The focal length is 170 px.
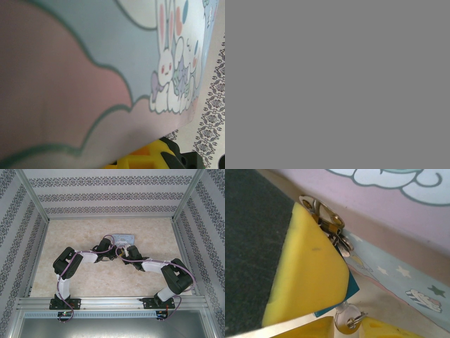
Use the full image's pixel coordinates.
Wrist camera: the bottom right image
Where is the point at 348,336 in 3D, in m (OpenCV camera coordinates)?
(0.008, 0.062, 0.123)

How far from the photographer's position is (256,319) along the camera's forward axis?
0.133 feet

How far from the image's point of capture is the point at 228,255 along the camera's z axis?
0.133 feet

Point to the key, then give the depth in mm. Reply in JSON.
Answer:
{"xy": [346, 320], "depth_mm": 94}

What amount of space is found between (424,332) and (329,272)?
0.332 ft

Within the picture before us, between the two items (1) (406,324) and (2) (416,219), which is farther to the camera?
(1) (406,324)

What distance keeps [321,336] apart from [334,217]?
0.157 feet

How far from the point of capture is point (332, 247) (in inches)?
2.46

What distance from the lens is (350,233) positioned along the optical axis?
2.73 inches

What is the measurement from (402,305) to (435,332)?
2.9cm

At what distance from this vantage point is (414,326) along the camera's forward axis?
0.120m

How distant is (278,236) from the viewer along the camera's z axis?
47 millimetres

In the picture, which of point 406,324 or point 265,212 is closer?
point 265,212

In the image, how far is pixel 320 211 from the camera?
70 millimetres

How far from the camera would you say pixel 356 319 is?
0.293ft

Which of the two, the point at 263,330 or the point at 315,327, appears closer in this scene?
the point at 315,327

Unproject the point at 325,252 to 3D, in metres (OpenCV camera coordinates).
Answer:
(-0.004, 0.000, 0.058)
